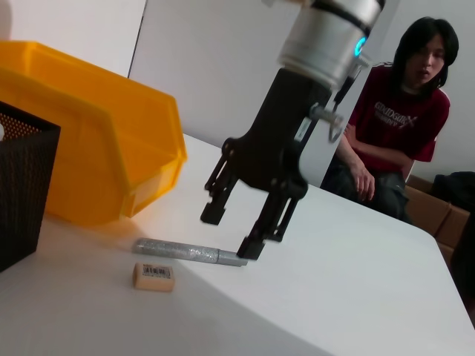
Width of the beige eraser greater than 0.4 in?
Yes.
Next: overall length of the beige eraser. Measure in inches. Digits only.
1.4
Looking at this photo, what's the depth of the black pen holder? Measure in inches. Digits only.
12.4
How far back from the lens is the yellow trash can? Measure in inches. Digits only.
15.3
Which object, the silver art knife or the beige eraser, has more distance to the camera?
silver art knife
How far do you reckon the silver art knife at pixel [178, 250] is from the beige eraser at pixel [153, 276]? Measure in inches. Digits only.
2.3
